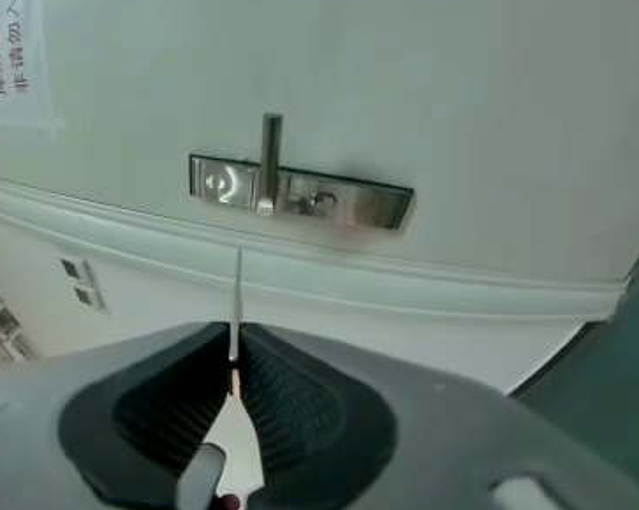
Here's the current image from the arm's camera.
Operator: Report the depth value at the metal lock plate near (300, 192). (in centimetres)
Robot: 37.6 cm
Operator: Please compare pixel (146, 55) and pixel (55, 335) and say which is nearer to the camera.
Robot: Pixel (146, 55)
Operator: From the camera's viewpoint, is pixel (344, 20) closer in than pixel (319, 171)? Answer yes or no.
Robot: Yes
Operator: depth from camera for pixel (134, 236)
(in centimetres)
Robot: 41.8 cm
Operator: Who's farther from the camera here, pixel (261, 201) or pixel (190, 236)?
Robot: Pixel (190, 236)
